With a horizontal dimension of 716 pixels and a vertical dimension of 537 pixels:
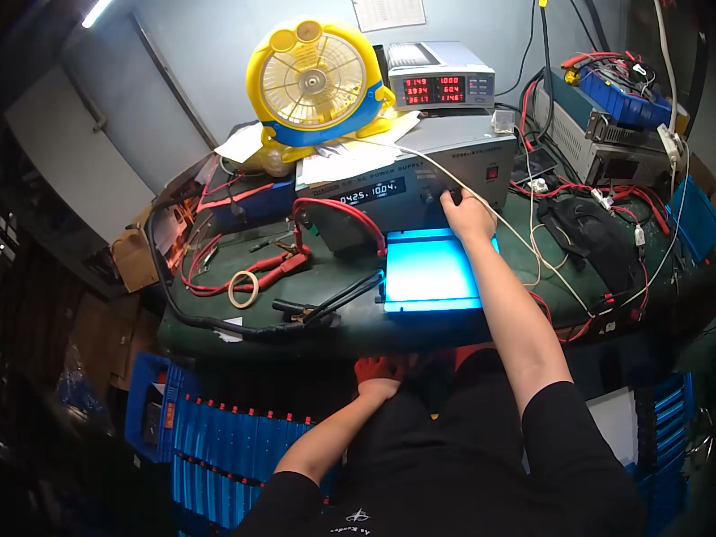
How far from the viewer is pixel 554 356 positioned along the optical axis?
10.87 inches

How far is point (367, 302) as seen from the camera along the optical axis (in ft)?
1.80

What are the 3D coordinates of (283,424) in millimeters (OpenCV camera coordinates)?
(-232, 471, 715)

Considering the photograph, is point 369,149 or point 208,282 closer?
point 369,149

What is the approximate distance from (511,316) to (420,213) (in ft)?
0.94

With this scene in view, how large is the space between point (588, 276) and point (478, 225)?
0.30 meters

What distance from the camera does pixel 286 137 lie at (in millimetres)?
481

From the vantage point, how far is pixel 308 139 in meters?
0.49

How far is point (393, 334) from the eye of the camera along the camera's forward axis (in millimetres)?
557

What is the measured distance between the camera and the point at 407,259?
523mm

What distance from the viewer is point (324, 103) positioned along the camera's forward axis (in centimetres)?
51.3

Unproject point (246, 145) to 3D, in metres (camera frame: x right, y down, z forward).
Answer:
(-0.285, -0.311, 0.607)

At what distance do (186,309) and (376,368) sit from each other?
1.864 ft

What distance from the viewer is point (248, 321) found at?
607 millimetres

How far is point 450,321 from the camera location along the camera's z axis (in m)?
0.52

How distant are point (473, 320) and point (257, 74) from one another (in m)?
0.64

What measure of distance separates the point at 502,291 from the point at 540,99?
0.81m

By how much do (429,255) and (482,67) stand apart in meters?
0.41

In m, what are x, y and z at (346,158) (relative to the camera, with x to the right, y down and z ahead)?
(-0.023, -0.199, 0.471)
